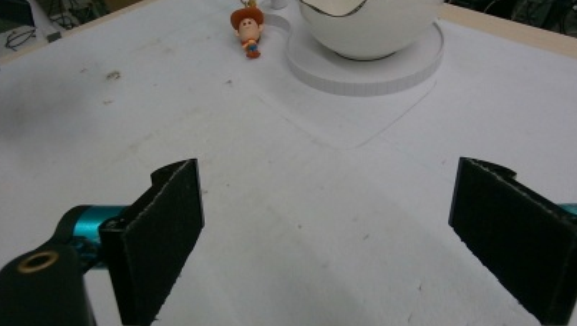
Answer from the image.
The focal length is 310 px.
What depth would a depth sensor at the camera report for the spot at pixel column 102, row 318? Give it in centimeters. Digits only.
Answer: 18.8
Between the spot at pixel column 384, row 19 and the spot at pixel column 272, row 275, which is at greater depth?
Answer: spot at pixel column 384, row 19
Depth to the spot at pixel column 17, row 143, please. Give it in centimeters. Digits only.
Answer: 31.7
